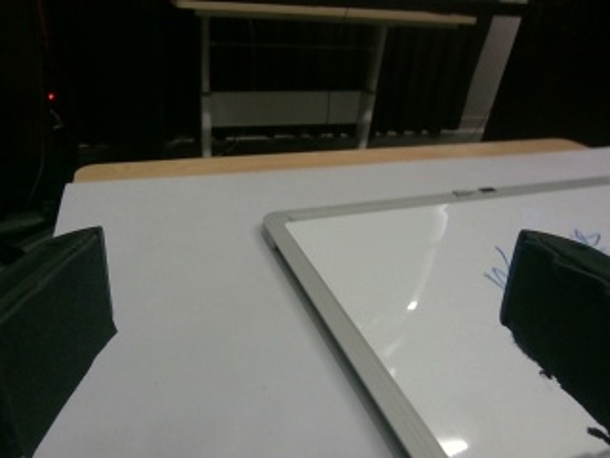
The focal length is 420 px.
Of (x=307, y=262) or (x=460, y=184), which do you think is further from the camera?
(x=460, y=184)

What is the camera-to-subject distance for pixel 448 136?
2.788 meters

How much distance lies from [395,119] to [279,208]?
7.642 feet

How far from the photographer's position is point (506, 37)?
2649 mm

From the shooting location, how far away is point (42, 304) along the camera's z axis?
6.3cm

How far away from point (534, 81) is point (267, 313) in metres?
1.282

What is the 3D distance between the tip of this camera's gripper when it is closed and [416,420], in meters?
0.136

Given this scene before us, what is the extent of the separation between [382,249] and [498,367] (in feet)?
0.398

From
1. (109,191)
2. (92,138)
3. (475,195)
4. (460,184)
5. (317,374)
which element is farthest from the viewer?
(92,138)

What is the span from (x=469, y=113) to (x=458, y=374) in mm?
2911

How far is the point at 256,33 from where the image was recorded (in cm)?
176.2

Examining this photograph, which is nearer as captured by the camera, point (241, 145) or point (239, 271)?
point (239, 271)

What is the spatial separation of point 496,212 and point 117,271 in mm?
344

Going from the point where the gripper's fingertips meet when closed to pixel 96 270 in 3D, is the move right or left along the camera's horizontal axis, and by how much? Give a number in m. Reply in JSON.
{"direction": "left", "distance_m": 0.041}

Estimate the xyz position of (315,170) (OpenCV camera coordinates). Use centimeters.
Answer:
(1.1, -6.8, 48.7)

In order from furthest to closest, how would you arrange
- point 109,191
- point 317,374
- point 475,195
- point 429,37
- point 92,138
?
point 429,37, point 92,138, point 475,195, point 109,191, point 317,374

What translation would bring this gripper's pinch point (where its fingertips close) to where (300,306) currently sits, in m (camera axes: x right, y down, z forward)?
(-0.003, 0.045, 0.169)

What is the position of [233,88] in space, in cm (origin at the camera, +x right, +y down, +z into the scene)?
(-31.1, -60.5, 176.6)

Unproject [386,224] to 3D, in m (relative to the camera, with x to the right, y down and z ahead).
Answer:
(0.070, -0.004, 0.371)

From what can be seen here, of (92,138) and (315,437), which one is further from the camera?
(92,138)

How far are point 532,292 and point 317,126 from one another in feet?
6.751

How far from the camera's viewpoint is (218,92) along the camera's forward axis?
1.712 m

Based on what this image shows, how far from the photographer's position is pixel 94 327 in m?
0.079

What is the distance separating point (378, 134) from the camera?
2.554 metres

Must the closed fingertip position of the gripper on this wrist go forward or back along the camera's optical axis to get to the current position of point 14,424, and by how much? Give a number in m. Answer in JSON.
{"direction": "back", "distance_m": 0.058}

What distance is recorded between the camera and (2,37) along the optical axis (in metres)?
0.973

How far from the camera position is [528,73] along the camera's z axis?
4.192 ft
